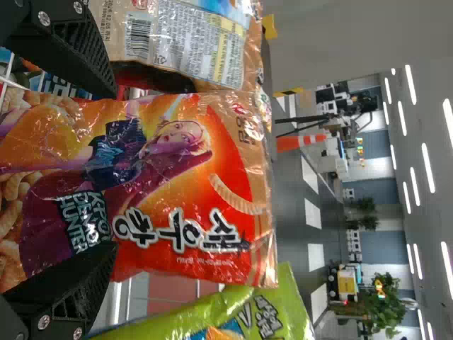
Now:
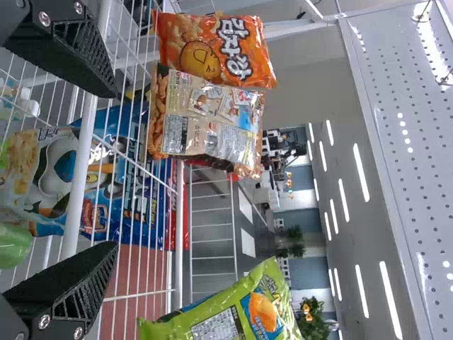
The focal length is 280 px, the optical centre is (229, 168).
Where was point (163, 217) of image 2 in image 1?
hidden
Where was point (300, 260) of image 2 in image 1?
[373, 233]
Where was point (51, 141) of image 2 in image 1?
out of view
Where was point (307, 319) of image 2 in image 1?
[379, 295]
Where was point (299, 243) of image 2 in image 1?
[371, 215]
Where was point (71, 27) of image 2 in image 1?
on the gripper
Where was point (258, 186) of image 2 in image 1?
[324, 154]
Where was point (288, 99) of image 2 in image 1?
[353, 41]
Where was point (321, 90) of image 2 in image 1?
[399, 22]
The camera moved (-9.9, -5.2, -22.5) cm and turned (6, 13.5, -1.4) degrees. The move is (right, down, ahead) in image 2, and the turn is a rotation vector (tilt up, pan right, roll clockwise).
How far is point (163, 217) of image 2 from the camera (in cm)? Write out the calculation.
In image 1: hidden, so can't triangulate
Estimated depth: about 47.5 cm
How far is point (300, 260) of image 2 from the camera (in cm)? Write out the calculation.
In image 1: (373, 233)
Lens distortion: small
With the camera's turn undone = (373, 233) rotated by (-6, -13.5, 1.4) degrees = (298, 260)
Parallax in x = 298 - 300 = -2 px, too small to triangulate
Estimated depth: about 688.1 cm
